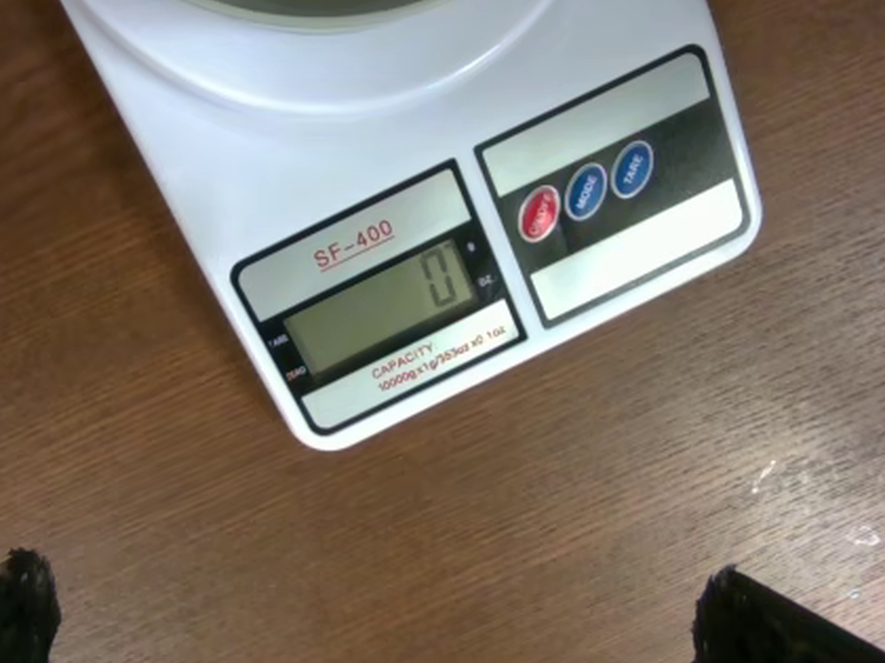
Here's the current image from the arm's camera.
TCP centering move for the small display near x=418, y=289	right: 0.9cm, up: 0.7cm
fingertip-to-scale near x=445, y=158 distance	12.4cm
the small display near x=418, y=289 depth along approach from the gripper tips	10.9cm
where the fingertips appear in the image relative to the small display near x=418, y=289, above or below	below
